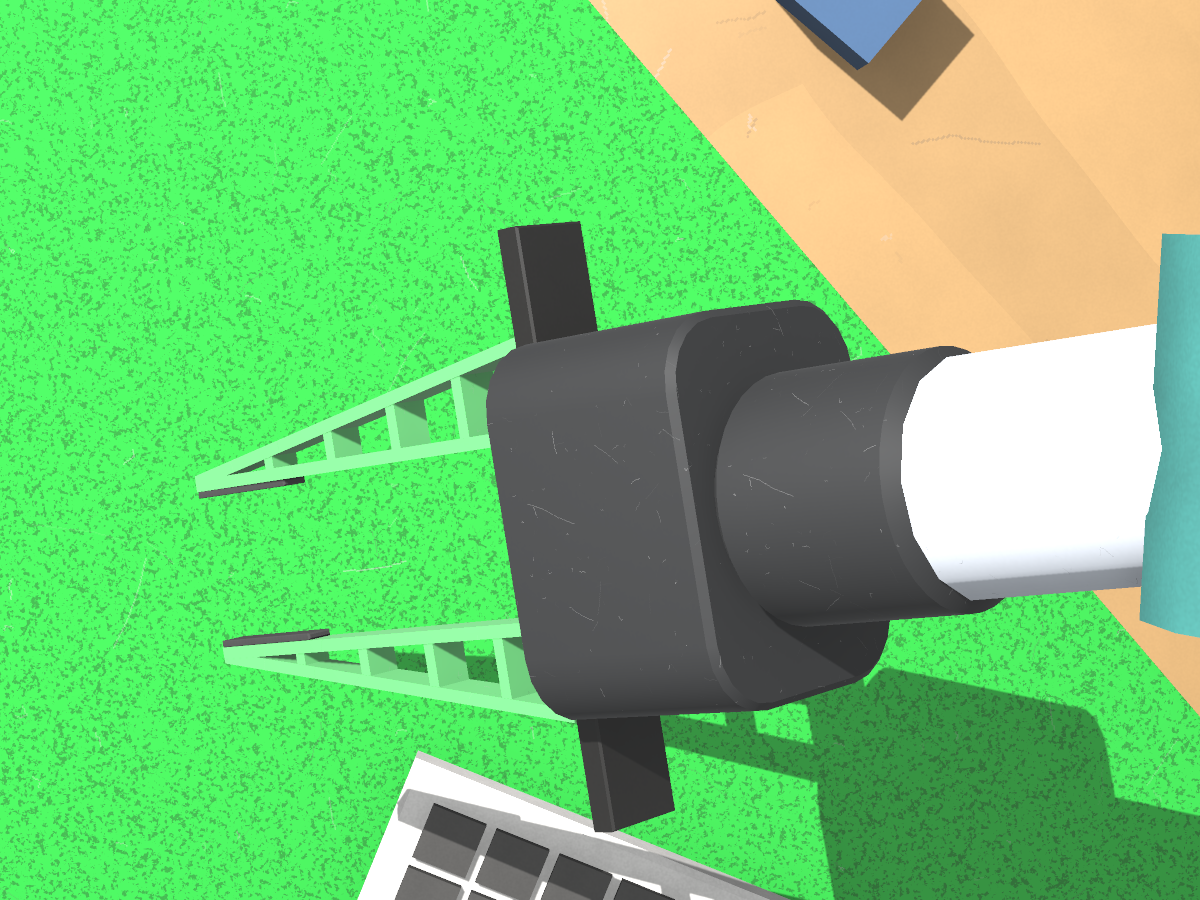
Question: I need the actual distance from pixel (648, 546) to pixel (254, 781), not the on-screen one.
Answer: Between pixel (648, 546) and pixel (254, 781), the distance is 282 millimeters.

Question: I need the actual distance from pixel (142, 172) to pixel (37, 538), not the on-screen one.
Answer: Between pixel (142, 172) and pixel (37, 538), the distance is 108 millimeters.

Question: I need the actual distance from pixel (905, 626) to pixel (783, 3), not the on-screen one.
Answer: Between pixel (905, 626) and pixel (783, 3), the distance is 178 millimeters.

